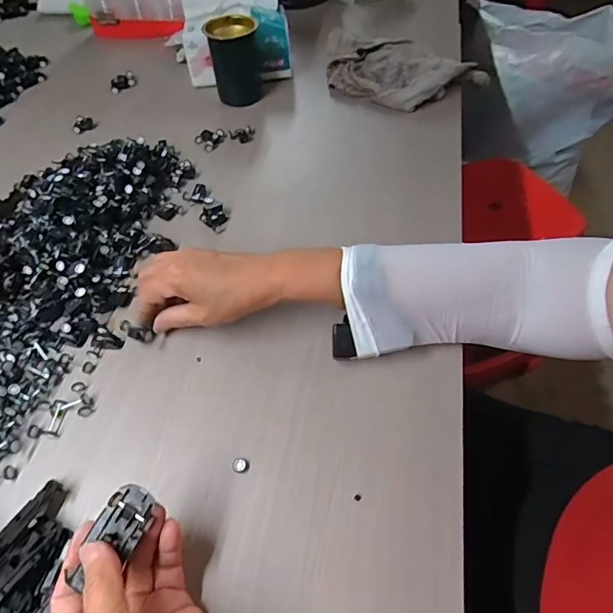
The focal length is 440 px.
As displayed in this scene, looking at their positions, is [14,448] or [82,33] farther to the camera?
[82,33]

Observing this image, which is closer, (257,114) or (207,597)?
(207,597)

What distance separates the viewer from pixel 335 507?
35.6 cm

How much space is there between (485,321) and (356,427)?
14.2cm

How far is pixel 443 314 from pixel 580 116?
0.931 m

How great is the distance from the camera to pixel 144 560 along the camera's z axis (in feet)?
0.938

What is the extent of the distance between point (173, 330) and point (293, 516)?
0.200m

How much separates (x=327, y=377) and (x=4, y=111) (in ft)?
2.225

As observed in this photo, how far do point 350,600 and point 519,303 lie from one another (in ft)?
0.836

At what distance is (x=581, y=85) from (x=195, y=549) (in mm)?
1135

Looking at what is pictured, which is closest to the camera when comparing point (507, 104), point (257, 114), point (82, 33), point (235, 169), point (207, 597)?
point (207, 597)

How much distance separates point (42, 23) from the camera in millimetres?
913

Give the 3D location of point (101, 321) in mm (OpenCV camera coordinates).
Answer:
(-204, 15, 439)

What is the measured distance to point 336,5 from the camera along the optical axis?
2.837ft

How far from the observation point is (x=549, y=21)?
100.6 centimetres

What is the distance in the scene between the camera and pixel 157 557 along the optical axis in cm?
28.9

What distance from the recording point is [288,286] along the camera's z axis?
37.6 cm

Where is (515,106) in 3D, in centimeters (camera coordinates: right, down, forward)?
(47.4, -45.3, 100.4)

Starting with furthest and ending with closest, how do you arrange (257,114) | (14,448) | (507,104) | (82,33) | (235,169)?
(507,104) → (82,33) → (257,114) → (235,169) → (14,448)

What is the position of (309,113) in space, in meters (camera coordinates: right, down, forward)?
(0.004, -0.301, 0.690)

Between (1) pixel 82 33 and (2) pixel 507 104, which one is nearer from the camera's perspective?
(1) pixel 82 33

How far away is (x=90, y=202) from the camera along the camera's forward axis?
0.488 meters

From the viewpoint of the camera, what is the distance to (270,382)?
397 mm
